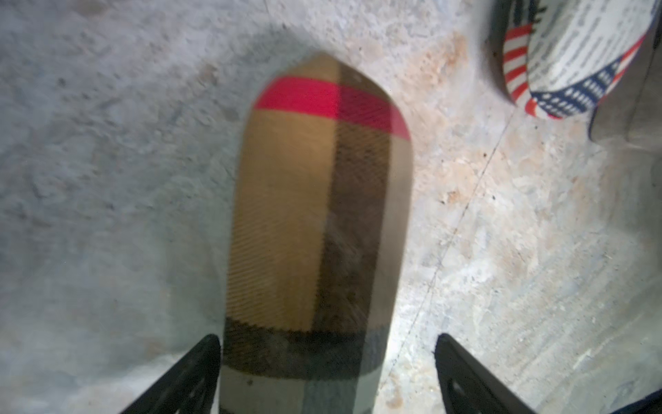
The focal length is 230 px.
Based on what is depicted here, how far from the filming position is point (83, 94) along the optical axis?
2.86 inches

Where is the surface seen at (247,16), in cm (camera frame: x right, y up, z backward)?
(-2.7, 6.3, -8.0)

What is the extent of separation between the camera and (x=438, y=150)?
113 mm

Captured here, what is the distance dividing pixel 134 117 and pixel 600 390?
0.396 metres

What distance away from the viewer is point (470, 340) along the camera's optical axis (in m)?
0.151

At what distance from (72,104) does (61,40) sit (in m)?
0.017

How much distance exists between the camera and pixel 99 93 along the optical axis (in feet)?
0.241

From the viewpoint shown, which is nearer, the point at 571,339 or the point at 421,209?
the point at 421,209

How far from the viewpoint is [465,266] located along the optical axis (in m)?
0.135

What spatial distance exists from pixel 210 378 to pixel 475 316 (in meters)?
0.151

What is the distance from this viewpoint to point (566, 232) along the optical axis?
15.2 centimetres

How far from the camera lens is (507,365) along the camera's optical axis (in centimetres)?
16.7

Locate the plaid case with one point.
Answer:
(315, 215)

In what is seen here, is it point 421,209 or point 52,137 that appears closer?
point 52,137

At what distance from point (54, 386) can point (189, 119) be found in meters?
0.109

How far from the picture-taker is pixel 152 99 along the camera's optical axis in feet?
0.254

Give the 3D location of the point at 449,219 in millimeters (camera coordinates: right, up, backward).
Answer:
(66, -4, -124)

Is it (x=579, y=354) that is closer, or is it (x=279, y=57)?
(x=279, y=57)
